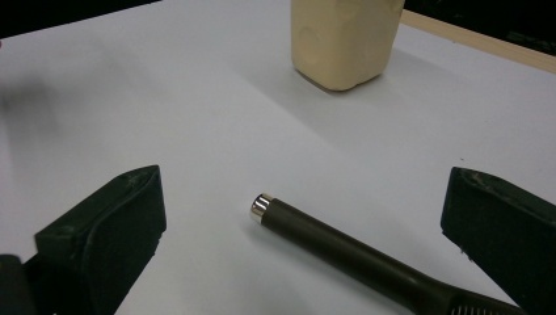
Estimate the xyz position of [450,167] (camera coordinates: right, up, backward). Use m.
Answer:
(0.130, -0.008, -0.213)

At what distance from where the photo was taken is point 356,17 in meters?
0.226

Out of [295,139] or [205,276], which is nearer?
[205,276]

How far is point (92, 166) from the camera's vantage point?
0.229 meters

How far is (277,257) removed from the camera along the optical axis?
17.1 centimetres

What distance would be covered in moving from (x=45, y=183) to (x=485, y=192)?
27.5cm

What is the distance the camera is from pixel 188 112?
0.895 ft

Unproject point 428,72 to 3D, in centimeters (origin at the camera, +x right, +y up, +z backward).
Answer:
(16.1, 9.0, -30.3)

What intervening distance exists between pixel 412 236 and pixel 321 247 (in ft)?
0.203

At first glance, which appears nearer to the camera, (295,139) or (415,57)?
(295,139)

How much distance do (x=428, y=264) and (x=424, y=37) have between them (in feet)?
1.007

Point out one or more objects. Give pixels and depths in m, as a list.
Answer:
- dark-handled utensil [341, 247]: 0.155 m

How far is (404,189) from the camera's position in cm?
20.1

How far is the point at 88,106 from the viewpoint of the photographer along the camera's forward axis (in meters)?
0.286

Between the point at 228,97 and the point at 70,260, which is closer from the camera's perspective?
the point at 70,260

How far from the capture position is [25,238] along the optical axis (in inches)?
7.35

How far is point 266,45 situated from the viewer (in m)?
0.364

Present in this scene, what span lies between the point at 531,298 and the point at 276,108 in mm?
229
